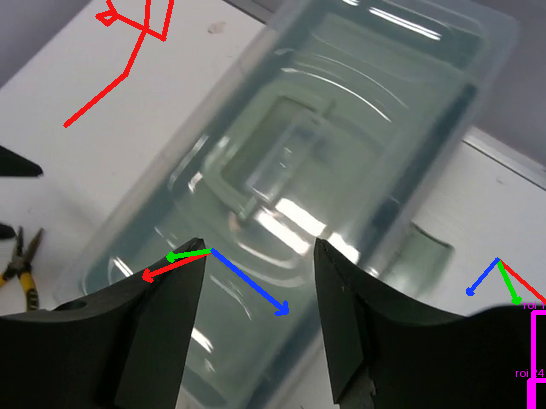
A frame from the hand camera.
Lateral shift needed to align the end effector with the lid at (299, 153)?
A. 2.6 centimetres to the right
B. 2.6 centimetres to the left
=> A
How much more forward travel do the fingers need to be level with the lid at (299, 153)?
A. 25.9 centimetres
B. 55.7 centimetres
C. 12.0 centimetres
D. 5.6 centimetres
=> C
